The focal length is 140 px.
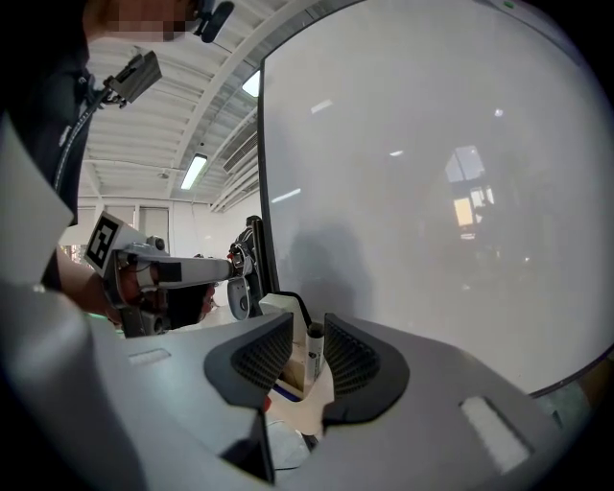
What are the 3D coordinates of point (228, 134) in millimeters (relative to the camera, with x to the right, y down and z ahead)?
(-1236, -1690, 1757)

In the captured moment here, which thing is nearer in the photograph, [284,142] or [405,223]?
[405,223]

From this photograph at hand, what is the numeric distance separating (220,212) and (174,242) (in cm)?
159.8

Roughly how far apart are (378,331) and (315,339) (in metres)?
0.05

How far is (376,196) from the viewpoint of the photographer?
0.14 metres

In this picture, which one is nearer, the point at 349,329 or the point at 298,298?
the point at 349,329

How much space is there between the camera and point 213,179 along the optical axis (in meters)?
2.84

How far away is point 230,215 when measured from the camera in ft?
12.61

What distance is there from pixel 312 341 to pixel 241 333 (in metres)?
0.06

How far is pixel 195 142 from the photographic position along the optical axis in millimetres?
1656

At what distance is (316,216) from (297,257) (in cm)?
6.6

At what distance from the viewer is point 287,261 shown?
22.4 centimetres

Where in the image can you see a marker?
[314,354]

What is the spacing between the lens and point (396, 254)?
0.14 meters

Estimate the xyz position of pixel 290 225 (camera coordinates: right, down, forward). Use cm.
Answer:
(-2.8, -2.7, 21.6)

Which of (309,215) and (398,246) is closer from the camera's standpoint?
(398,246)

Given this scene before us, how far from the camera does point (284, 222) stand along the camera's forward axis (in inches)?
8.72

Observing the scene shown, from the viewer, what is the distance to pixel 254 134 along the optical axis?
5.550ft
